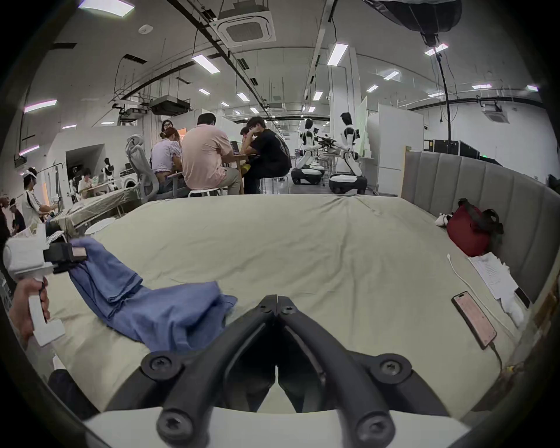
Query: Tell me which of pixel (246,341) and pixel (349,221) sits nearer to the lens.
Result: pixel (246,341)
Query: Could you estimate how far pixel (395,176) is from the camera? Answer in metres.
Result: approximately 2.403m
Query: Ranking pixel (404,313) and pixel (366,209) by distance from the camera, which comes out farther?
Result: pixel (366,209)
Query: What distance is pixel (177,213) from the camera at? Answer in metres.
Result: approximately 0.701m
